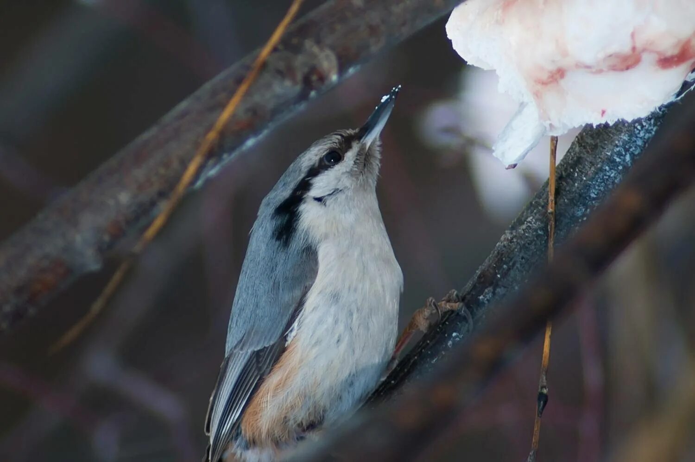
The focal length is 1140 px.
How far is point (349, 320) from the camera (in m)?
0.40
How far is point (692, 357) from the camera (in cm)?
48.8
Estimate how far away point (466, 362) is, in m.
0.21
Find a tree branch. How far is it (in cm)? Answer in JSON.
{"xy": [531, 235], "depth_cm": 33.3}
